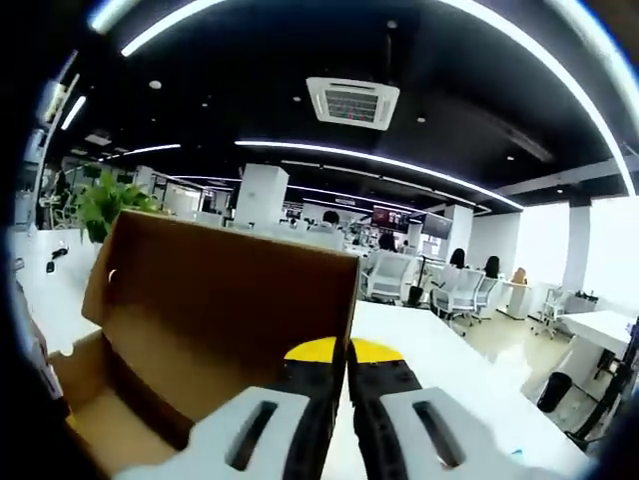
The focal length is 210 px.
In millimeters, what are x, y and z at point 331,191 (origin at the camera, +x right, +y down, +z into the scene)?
(-75, -1177, 4590)

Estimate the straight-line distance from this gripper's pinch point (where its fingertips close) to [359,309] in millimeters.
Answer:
659

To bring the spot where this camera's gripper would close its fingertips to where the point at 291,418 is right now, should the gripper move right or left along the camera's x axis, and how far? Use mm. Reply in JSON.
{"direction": "left", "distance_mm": 25}

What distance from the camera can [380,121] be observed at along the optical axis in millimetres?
2288

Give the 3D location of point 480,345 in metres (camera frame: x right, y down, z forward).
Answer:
(1.877, 1.305, 2.002)

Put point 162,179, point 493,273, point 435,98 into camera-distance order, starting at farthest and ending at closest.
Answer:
1. point 162,179
2. point 493,273
3. point 435,98

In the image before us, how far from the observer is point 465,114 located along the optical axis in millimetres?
1897

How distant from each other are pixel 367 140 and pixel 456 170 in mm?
1853

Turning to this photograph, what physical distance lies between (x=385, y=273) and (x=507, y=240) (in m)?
3.681

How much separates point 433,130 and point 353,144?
4.759ft

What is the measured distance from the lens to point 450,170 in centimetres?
349.9

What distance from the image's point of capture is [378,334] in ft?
1.849

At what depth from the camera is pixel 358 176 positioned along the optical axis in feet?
14.984

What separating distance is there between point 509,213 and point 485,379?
17.229 feet

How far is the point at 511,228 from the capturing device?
3629 mm

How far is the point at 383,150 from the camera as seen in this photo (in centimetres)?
344.9

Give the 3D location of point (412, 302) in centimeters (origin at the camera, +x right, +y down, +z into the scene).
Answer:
(126.1, 94.5, 317.5)

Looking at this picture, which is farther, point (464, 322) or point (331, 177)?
point (331, 177)

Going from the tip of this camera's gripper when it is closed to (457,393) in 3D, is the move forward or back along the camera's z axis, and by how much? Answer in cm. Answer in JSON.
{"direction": "forward", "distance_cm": 16.7}

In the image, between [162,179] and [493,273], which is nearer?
[493,273]

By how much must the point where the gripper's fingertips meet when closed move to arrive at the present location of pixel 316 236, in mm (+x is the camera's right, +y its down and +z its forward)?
(-104, -93, 883)

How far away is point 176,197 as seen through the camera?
4226 mm

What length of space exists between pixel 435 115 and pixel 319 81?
5.039 ft

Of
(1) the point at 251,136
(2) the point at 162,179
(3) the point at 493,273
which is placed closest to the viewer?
(3) the point at 493,273

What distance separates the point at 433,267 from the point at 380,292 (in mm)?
1126

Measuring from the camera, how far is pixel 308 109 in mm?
2534

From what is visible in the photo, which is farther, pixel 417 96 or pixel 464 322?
pixel 464 322
